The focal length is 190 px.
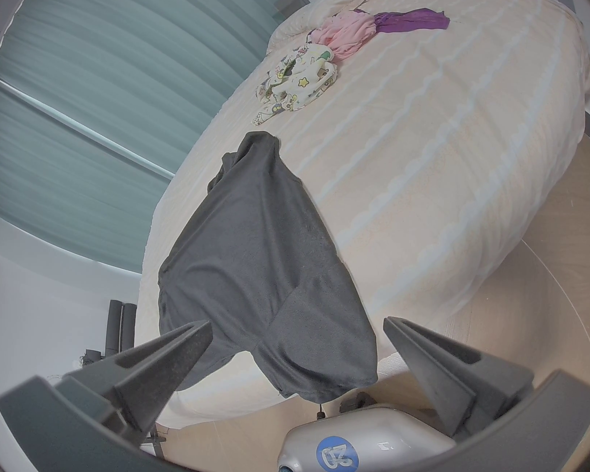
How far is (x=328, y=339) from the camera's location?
0.19 m

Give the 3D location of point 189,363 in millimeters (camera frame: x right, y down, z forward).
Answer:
(-47, 57, 68)

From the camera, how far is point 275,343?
217 mm

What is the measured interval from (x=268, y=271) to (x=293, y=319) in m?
0.07

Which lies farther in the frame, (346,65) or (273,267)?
(346,65)

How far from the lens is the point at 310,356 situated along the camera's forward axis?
0.631 feet

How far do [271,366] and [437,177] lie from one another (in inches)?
11.39

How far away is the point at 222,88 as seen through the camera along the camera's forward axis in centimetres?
121.4

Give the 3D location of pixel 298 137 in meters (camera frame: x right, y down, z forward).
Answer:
(0.007, -0.192, 0.339)

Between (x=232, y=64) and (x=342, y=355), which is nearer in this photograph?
(x=342, y=355)

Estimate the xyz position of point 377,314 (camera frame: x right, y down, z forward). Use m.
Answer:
(0.081, 0.078, 0.169)

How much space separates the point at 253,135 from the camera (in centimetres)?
37.4

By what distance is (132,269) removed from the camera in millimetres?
2024

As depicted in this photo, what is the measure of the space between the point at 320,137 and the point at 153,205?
201.9cm

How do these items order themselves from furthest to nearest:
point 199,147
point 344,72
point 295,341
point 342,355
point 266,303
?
point 199,147 → point 344,72 → point 266,303 → point 295,341 → point 342,355

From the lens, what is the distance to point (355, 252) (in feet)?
0.65

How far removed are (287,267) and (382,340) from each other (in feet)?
0.45

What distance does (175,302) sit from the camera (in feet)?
1.48

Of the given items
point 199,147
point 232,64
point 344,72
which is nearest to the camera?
point 344,72

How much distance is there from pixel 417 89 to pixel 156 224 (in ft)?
4.65

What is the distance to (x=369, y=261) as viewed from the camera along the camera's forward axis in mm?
185

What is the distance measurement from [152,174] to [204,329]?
1.96m

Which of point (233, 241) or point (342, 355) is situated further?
point (233, 241)
